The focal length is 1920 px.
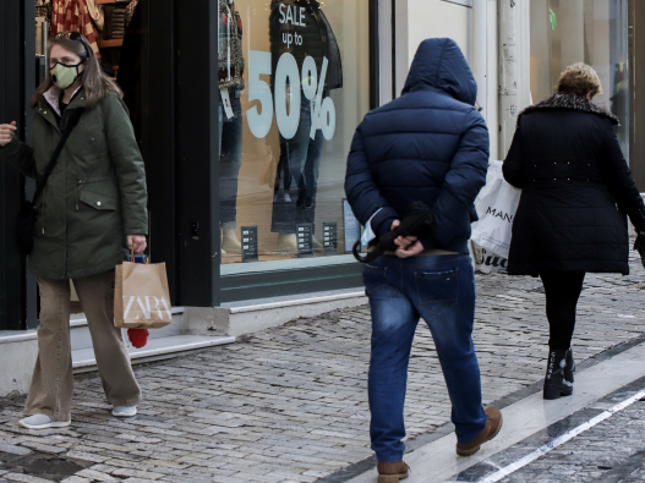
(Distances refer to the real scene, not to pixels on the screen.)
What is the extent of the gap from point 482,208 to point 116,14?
4.88 metres

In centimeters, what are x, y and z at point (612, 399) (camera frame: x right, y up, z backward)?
(159, -87, -1052)

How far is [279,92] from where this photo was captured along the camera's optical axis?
1628cm

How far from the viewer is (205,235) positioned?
14.2 meters

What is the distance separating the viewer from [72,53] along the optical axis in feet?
32.0

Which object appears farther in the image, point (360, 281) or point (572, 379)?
point (360, 281)

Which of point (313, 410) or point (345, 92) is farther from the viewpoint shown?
point (345, 92)

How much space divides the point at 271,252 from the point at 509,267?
522 cm

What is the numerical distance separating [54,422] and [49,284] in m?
0.70

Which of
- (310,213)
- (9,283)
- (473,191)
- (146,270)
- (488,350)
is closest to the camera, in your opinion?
(473,191)

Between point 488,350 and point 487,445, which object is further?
point 488,350

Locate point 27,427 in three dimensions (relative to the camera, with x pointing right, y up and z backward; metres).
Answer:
(-1.48, -0.93, -9.62)

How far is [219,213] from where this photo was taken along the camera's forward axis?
1459 cm

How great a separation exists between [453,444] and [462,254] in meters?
1.42

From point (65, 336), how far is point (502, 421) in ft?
7.47

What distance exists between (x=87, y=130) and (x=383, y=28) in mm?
8578

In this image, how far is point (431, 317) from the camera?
7852mm

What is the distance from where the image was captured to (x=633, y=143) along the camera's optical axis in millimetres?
32756

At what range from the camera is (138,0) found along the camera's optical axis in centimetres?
1490

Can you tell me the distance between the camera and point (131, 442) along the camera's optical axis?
9249 millimetres

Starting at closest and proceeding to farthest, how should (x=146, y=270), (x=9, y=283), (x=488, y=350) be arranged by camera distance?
1. (x=146, y=270)
2. (x=9, y=283)
3. (x=488, y=350)

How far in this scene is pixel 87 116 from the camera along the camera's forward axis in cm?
985

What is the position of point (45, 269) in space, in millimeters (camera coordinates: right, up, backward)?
(-1397, -142, -9702)
